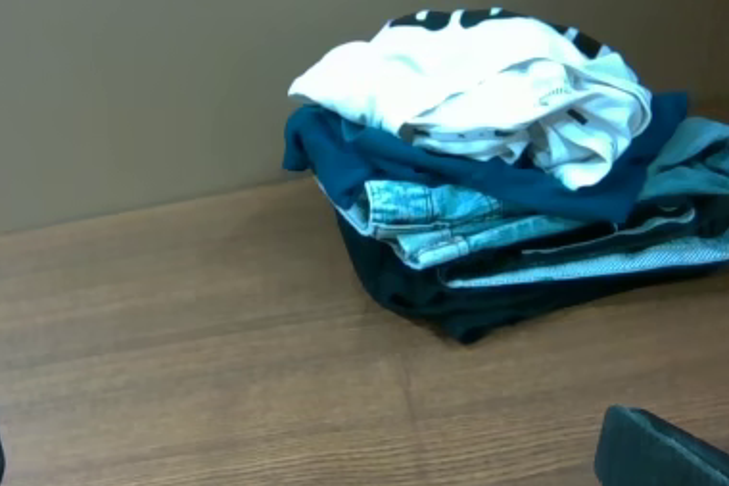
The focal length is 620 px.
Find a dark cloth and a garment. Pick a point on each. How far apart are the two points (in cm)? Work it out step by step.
Dark cloth: at (353, 152), depth ≈ 42.0 cm
Garment: at (478, 83), depth ≈ 40.4 cm
Difference across the image ≈ 9.1 cm
Depth difference = 42.0 - 40.4 = 1.6 cm
Distance = √(difference across the image² + depth difference²) = √(9.1² + 1.6²) = 9.2 cm
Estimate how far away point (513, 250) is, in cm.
40.1
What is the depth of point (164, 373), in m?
0.402
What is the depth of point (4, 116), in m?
0.574
